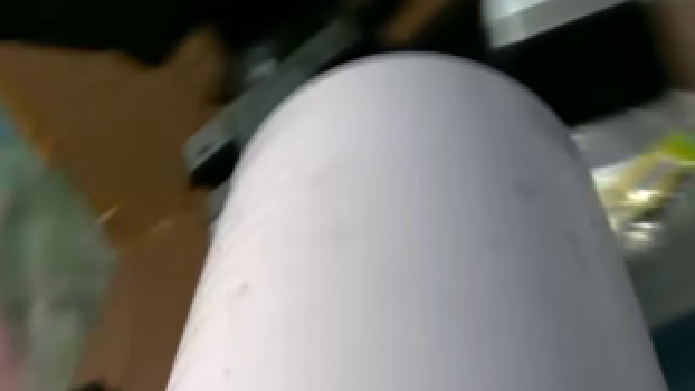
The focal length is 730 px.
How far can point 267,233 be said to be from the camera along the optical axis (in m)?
0.10

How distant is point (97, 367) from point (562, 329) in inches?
29.03

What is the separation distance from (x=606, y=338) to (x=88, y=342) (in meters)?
0.80

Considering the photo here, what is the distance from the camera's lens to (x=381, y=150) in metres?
0.10

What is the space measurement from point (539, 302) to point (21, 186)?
103.4 centimetres

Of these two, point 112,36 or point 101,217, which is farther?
point 101,217

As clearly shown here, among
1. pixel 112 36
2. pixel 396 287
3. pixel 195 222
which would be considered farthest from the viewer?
pixel 195 222

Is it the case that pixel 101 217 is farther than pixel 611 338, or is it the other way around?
pixel 101 217

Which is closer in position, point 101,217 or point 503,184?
point 503,184

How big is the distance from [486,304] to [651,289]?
1.095 ft

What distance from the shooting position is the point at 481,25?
0.20 m

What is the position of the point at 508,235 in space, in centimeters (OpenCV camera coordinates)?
(2.0, 0.5, 8.9)

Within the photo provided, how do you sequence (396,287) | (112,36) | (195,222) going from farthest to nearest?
(195,222) → (112,36) → (396,287)

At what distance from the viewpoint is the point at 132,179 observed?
980 mm

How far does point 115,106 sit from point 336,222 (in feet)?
2.96

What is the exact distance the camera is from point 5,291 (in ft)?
3.27

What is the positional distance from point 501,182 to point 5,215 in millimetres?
1020

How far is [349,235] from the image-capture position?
89mm

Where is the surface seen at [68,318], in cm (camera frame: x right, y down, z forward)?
(-38.5, 17.2, 102.9)

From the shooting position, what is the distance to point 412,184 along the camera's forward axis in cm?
9.5

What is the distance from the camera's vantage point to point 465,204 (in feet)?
0.30

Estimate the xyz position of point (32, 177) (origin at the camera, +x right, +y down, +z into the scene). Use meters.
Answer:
(-0.423, -0.023, 1.014)

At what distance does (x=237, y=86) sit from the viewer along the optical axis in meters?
0.25
